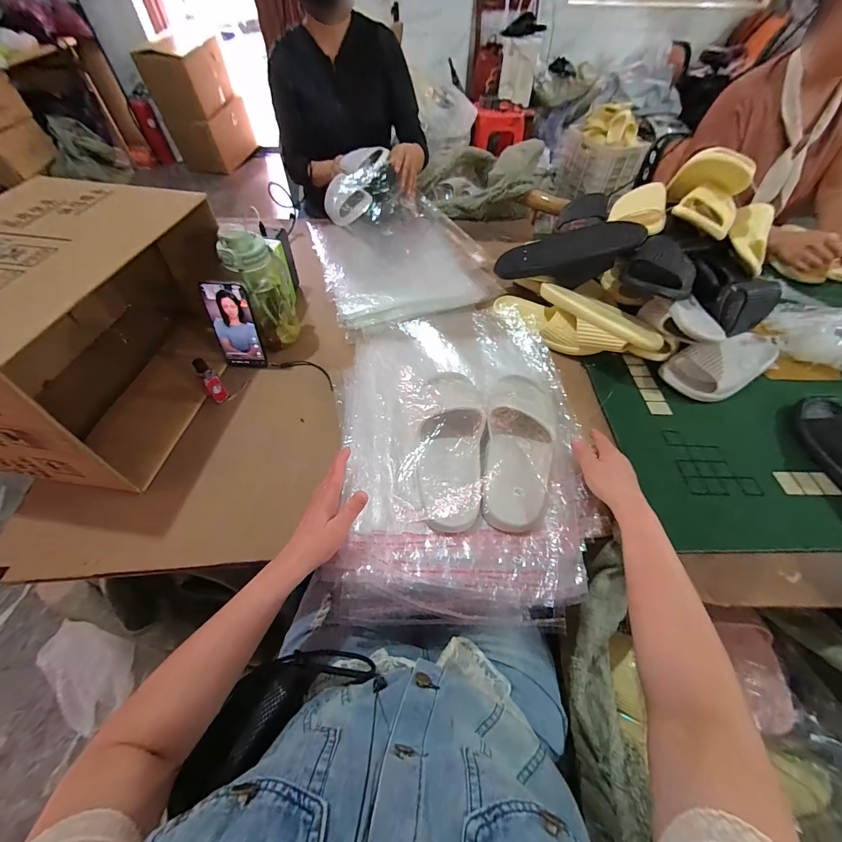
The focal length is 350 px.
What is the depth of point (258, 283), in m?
0.593
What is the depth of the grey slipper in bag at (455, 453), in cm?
52.1
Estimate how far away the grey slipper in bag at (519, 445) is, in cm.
53.1
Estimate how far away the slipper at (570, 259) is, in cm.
71.8
